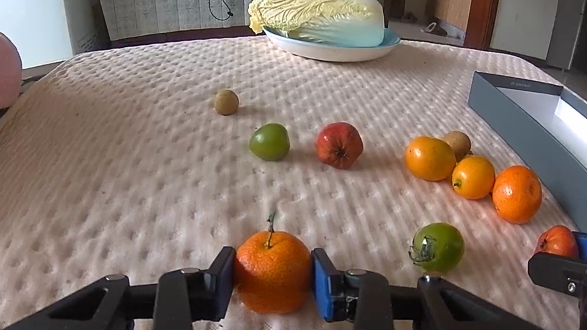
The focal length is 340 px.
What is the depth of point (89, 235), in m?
0.183
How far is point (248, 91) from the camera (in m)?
0.345
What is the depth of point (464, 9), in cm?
245.0
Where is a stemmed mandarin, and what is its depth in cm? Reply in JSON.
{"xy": [273, 276], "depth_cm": 12.9}
